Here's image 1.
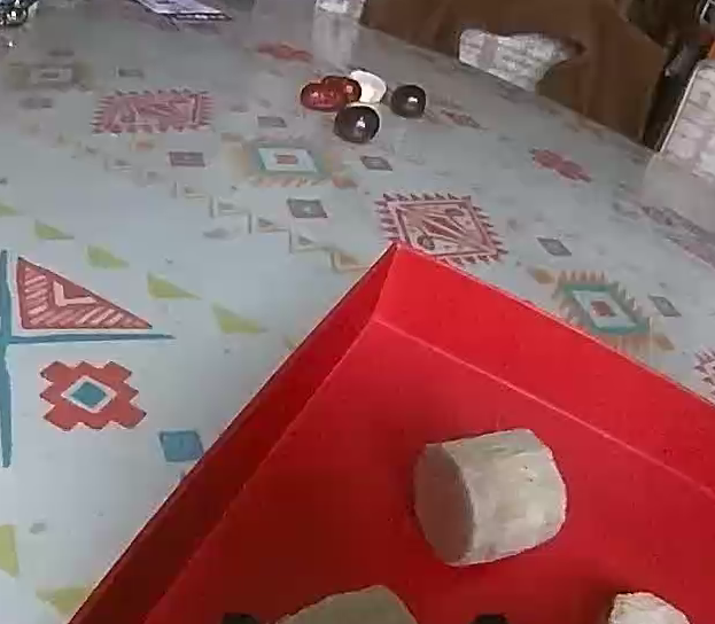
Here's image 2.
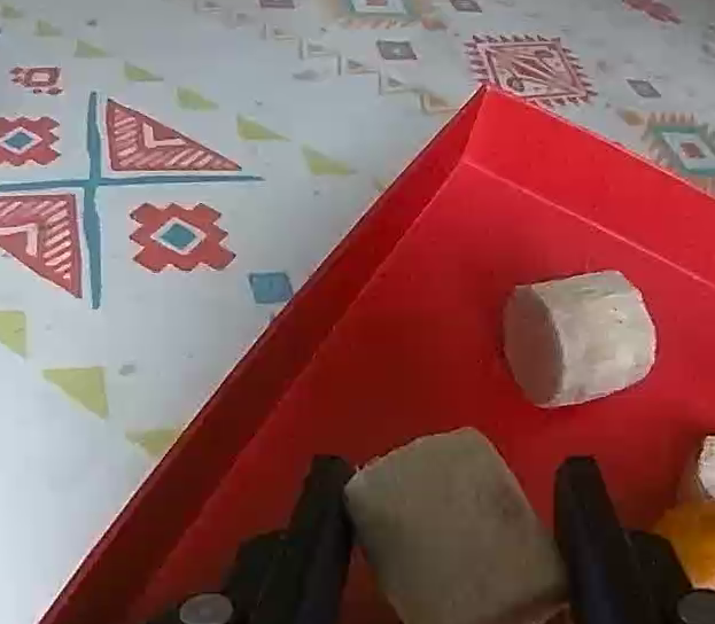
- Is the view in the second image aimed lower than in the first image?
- yes
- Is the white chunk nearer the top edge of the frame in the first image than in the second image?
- no
